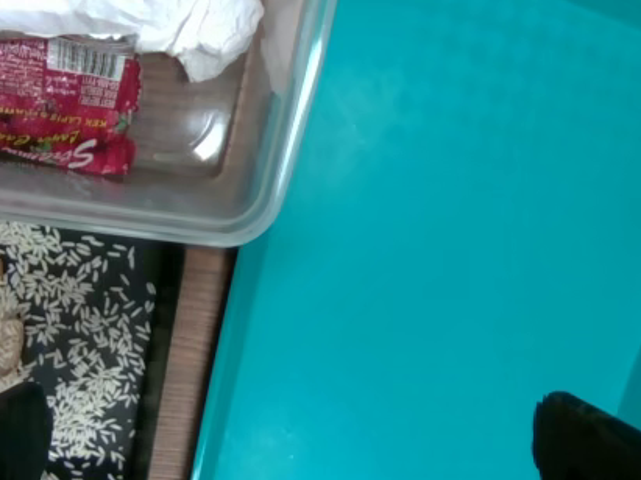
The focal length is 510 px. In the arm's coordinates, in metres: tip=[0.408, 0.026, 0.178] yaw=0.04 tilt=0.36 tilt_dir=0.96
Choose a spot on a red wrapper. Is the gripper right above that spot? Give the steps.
Red wrapper: pixel (35, 95)
Going straight down, the gripper lands at: (218, 237)
Error right in the picture ≈ -0.082 m
Error up in the picture ≈ 0.070 m
Picture right, in the arm's axes = (cos(yaw), sin(yaw)) = (cos(0.04), sin(0.04)) = (0.999, 0.040)
Picture up, in the arm's axes = (-sin(yaw), cos(yaw)) = (-0.040, 0.999)
Move = error right · picture right + error up · picture up = -0.082 · (0.999, 0.040) + 0.070 · (-0.040, 0.999) = (-0.085, 0.067) m
New position = tip + move = (0.408, 0.026) + (-0.085, 0.067) = (0.323, 0.093) m
Distance to move = √((-0.085)² + 0.067²) = 0.108 m
Lined up (within 0.02 m)? 0.108 ≥ 0.02, so no
